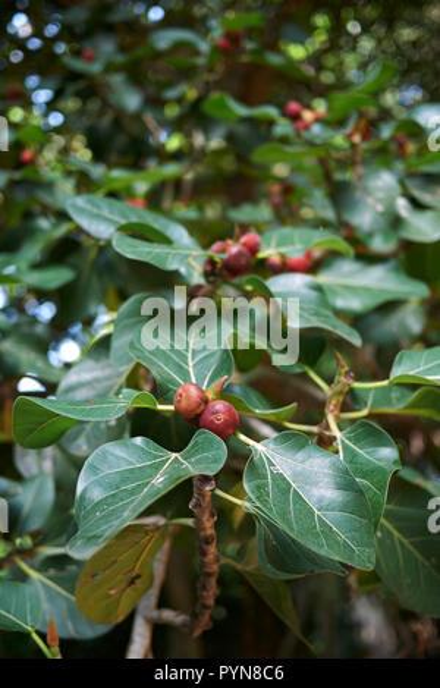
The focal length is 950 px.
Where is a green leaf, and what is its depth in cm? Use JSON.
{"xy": [134, 483], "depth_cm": 39.7}
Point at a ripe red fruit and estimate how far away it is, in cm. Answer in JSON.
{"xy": [220, 418], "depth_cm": 42.2}
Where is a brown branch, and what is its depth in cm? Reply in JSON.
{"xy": [204, 553], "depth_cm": 45.9}
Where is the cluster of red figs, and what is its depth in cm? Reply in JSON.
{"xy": [206, 411], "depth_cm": 42.8}
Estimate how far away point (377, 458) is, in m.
0.45
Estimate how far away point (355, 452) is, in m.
0.45
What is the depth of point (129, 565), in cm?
48.3
